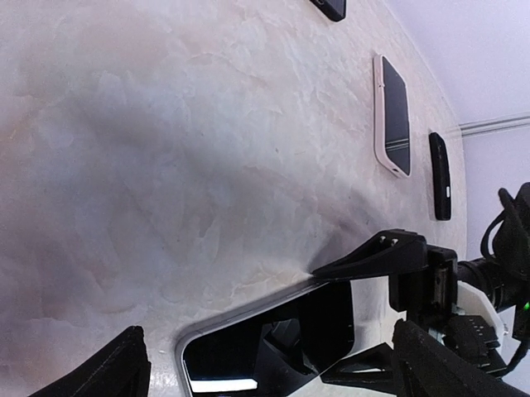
In which direction and by how much should the end effector translate sideways to align with the black phone case near [335, 16]? Measure in mm. Answer: Around 73 mm right.
depth of the black phone case near [335, 16]
Measure in mm. Answer: 259 mm, roughly.
wrist cam: the black phone case near [335, 16] above or below the jaws' center line, how far
Measure in mm. Answer: Roughly 145 mm up.
